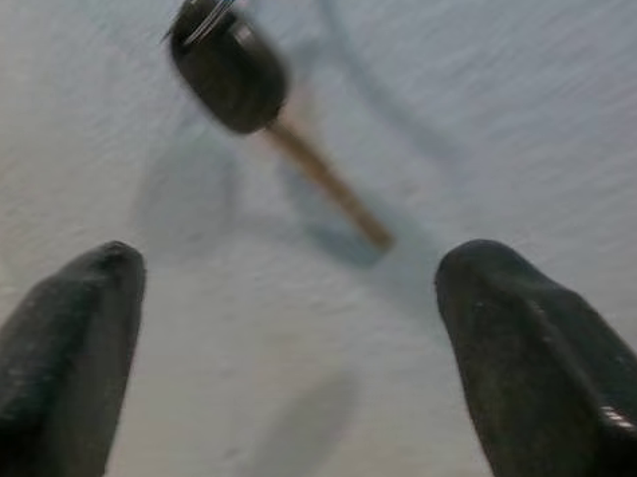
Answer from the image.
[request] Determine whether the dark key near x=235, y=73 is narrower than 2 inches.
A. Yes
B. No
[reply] A.
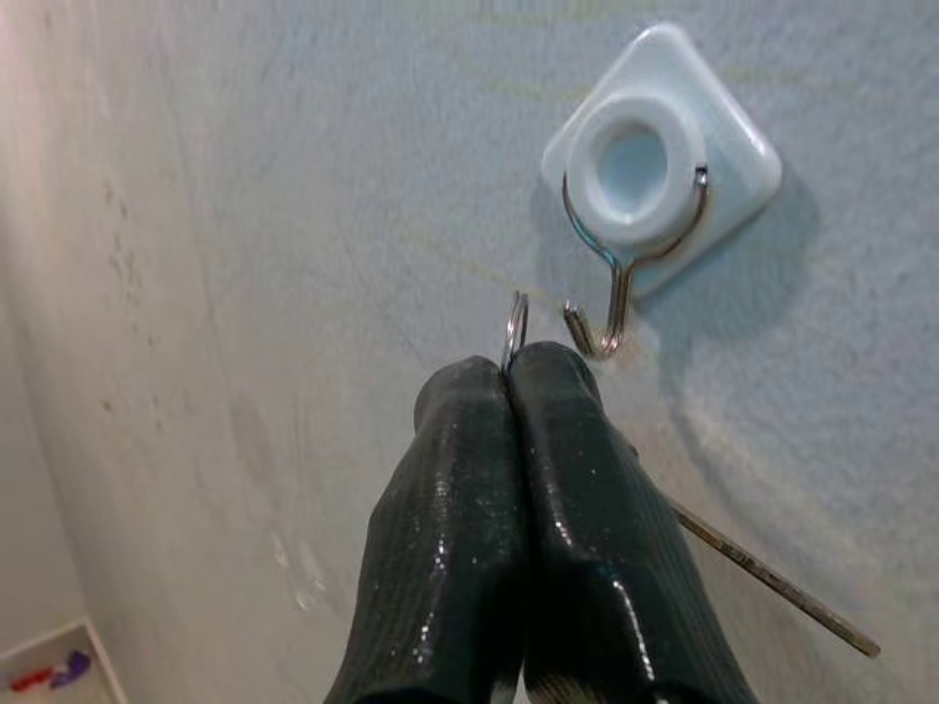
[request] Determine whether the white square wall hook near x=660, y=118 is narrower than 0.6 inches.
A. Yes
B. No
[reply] B.
